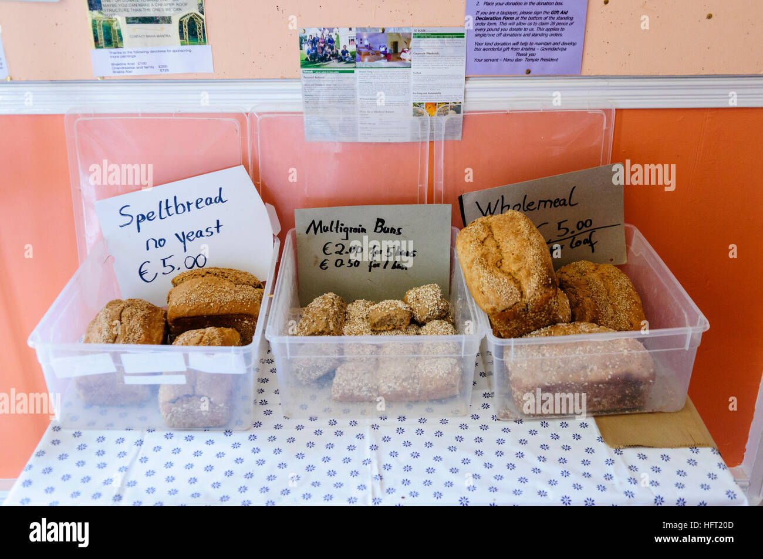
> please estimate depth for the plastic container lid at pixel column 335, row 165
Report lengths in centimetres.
141.2 centimetres
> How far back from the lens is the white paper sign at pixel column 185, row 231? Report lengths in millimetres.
1386 millimetres
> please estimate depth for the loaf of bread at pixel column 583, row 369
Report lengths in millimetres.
1177 millimetres
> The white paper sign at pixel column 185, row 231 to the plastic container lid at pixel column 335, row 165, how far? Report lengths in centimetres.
28.4 centimetres
